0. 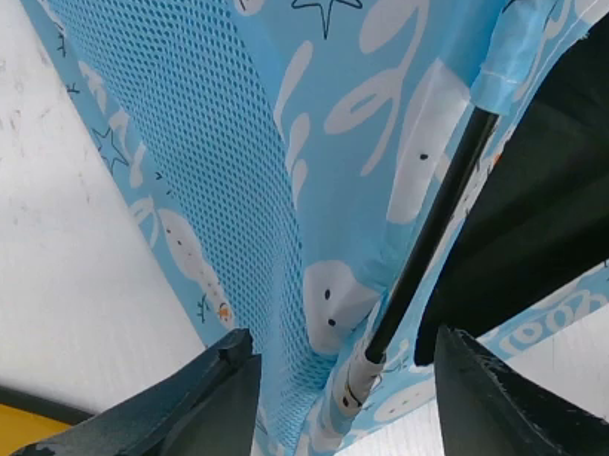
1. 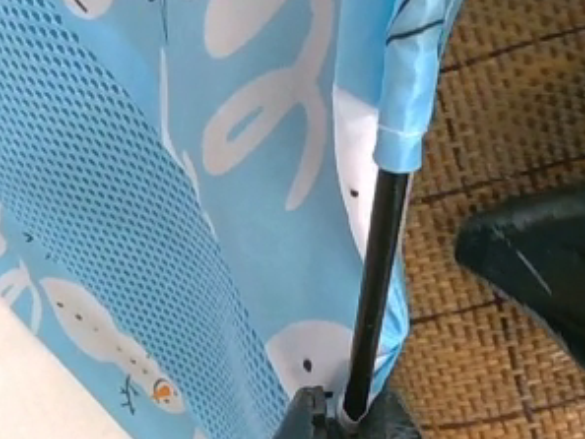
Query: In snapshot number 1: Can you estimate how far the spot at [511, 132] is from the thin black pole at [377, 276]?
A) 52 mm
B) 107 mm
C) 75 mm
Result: C)
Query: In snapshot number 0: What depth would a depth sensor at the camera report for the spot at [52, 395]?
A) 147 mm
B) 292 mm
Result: B)
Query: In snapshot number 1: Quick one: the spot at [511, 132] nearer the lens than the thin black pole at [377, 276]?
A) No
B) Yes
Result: A)
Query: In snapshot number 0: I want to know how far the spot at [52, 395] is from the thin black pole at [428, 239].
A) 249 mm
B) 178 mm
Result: A)
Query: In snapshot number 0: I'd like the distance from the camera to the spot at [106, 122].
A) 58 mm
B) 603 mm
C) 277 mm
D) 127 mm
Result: C)
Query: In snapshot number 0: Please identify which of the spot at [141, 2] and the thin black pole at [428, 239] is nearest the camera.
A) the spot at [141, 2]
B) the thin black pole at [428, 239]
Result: B)
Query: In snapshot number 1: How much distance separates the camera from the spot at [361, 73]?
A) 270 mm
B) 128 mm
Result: B)
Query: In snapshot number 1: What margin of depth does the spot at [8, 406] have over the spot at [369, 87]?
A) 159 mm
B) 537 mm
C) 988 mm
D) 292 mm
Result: A)
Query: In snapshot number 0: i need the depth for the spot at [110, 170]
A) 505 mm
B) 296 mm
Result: B)
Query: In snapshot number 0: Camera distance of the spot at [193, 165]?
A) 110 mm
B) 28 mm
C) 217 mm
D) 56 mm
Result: C)
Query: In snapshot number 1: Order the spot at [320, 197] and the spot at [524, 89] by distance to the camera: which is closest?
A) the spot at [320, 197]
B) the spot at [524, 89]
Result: A)
